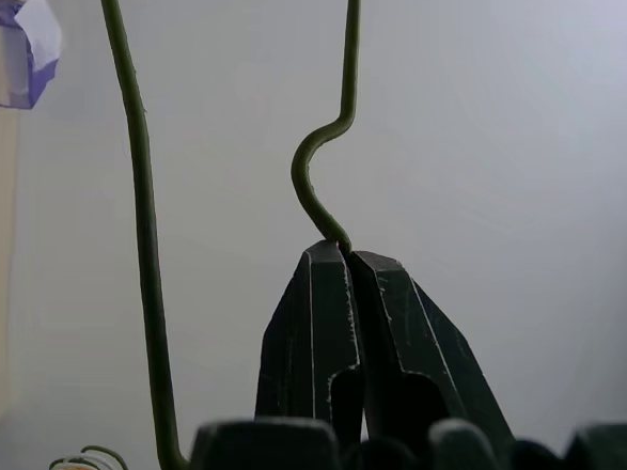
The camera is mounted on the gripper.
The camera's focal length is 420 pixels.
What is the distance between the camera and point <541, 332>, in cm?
approximately 77.3 cm

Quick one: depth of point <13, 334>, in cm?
approximately 57.3 cm

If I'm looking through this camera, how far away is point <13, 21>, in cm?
approximately 38.4 cm

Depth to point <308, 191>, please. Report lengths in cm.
approximately 10.4 cm

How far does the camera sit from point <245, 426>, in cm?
approximately 4.9 cm

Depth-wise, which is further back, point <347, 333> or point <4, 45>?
point <4, 45>

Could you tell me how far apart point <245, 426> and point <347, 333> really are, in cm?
approximately 2.1 cm

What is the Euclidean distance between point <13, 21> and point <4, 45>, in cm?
approximately 2.4 cm

